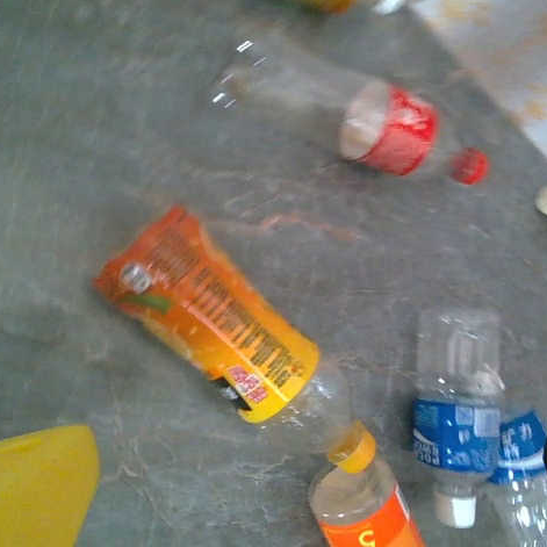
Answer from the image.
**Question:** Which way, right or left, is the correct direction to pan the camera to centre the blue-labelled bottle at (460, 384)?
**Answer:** Right

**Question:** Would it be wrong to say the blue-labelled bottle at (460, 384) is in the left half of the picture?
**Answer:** Yes

